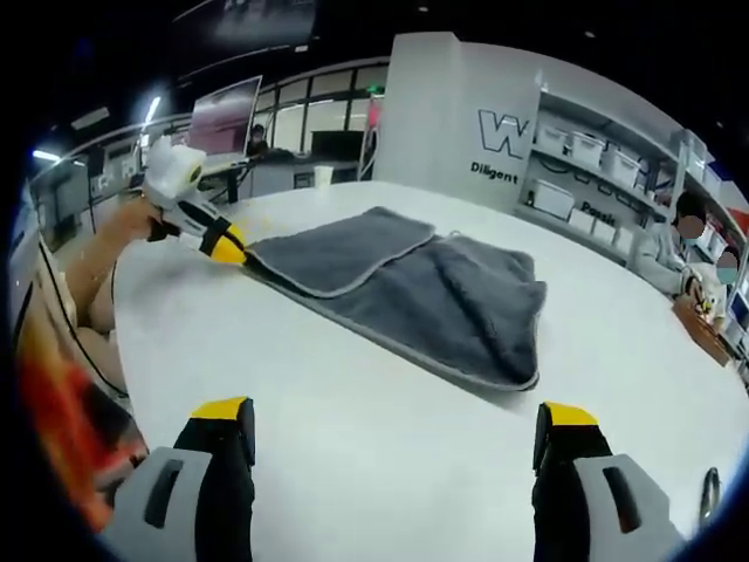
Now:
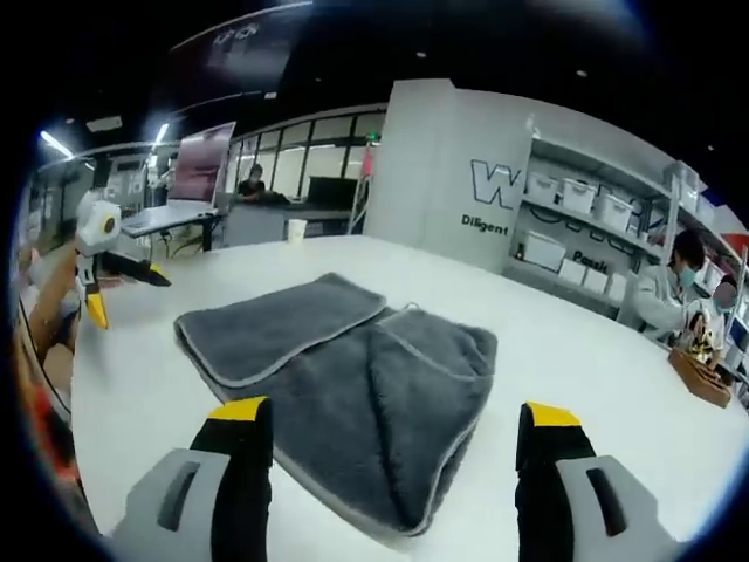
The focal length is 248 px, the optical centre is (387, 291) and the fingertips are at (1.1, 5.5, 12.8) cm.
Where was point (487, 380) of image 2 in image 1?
[540, 283]
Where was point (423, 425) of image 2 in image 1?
[504, 313]
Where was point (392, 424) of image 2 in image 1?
[481, 312]
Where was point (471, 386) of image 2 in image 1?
[527, 289]
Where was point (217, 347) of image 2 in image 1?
[296, 266]
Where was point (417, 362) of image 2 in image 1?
[481, 270]
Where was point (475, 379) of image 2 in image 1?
[529, 284]
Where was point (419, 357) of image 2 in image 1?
[482, 267]
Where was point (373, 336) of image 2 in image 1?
[439, 252]
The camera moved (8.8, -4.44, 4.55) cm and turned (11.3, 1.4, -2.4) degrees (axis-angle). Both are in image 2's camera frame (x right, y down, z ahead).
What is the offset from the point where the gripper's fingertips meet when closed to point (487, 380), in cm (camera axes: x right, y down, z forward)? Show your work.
Match in image 1: (540, 283)
Lens distortion: too large to triangulate
Depth by eye ≈ 24.3 cm
Right of the camera ≈ 11.0 cm
Down from the camera ≈ 9.8 cm
From the fingertips = (right, down, depth) - fingertips = (11.0, 9.8, 24.3) - (1.1, 5.5, 12.8) = (9.9, 4.3, 11.5) cm
Would the fingertips close on that exact spot? no
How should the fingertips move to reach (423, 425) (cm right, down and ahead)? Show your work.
Match in image 1: (504, 313)
Lens distortion: too large to triangulate
Depth by eye ≈ 19.8 cm
Right of the camera ≈ 3.2 cm
Down from the camera ≈ 12.1 cm
From the fingertips = (right, down, depth) - fingertips = (3.2, 12.1, 19.8) - (1.1, 5.5, 12.8) = (2.1, 6.6, 7.0) cm
Would the fingertips close on that exact spot? no
